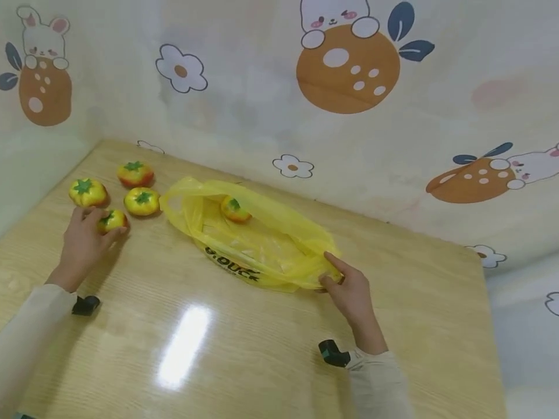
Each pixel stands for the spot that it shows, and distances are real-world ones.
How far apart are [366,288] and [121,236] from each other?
1.507 feet

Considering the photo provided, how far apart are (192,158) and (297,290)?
1.379 ft

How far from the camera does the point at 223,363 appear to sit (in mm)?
490

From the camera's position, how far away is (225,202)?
2.030 feet

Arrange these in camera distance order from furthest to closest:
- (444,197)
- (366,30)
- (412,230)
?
(412,230) > (444,197) > (366,30)

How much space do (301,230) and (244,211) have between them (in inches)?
5.25

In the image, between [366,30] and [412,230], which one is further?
[412,230]

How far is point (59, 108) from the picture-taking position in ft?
1.702

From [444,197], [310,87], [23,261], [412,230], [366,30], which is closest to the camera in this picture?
[366,30]

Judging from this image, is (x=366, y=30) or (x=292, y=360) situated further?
(x=292, y=360)

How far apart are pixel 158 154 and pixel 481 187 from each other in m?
0.697

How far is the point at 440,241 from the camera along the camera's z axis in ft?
2.494

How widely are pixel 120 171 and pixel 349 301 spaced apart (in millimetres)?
537

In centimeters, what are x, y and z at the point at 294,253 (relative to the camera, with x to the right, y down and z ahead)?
(3.3, 11.0, 64.7)

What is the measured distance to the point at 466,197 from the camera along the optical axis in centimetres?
60.6

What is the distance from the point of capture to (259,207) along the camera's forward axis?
0.582 metres

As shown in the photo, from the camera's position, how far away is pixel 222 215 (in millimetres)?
636

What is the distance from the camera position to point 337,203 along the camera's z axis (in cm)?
72.0

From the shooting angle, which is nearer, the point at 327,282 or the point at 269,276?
the point at 327,282

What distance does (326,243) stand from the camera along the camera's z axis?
1.988 feet

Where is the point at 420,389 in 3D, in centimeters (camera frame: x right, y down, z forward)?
(24.3, 34.9, 52.6)

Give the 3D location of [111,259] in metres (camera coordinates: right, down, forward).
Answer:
(-0.331, 0.110, 0.536)

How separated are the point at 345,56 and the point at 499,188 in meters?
0.398
